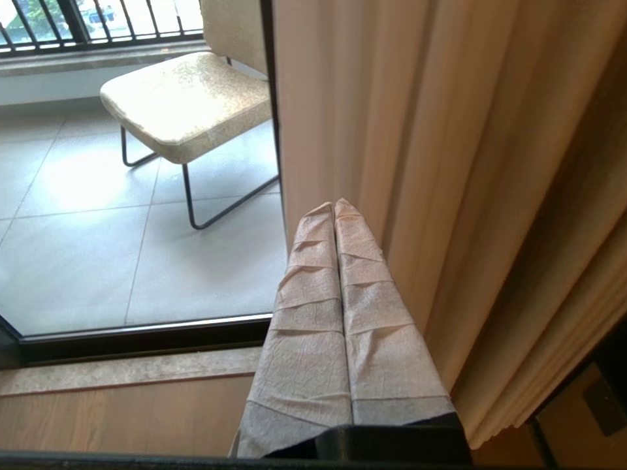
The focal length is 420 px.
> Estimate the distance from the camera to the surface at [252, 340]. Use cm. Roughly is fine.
116cm
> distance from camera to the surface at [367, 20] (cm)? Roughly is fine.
36cm
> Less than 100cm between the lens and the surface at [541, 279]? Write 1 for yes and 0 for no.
1
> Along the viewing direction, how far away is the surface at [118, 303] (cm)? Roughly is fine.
124cm
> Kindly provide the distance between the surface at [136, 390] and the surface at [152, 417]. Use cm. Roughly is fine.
9cm
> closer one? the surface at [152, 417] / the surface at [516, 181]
the surface at [516, 181]
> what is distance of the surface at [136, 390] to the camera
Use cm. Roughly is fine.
110cm
